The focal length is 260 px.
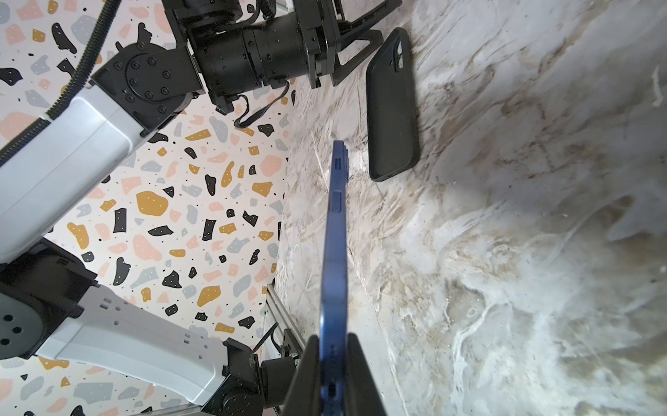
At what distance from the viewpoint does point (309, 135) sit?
53.7 cm

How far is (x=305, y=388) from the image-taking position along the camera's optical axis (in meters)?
0.070

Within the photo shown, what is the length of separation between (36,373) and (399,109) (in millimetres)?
849

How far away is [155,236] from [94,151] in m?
0.459

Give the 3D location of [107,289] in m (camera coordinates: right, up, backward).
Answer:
(-0.273, -0.093, -0.317)

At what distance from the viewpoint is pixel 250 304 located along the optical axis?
28.49 inches

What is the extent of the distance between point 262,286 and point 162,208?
12.36 inches

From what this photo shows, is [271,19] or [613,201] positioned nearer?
[613,201]

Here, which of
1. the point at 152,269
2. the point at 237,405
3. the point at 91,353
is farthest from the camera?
the point at 152,269

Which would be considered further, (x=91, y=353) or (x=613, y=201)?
(x=91, y=353)

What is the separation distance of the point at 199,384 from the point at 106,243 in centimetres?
43.4

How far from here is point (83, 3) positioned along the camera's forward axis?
1.719 feet

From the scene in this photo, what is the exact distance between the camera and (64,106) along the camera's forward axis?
216mm

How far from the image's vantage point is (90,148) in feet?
0.748

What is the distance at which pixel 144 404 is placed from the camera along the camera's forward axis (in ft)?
2.070

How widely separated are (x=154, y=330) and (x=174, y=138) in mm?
449

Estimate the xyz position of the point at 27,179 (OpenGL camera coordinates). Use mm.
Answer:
(-258, 23, -218)

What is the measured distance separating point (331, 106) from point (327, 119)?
0.022 metres

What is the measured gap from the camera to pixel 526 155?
16.3 centimetres

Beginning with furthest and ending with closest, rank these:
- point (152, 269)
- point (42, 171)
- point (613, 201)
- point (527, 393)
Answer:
point (152, 269) → point (42, 171) → point (527, 393) → point (613, 201)

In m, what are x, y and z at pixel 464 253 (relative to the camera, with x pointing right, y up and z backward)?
(0.098, -0.032, -0.196)

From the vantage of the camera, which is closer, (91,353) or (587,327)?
(587,327)

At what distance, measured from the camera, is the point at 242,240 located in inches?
27.60
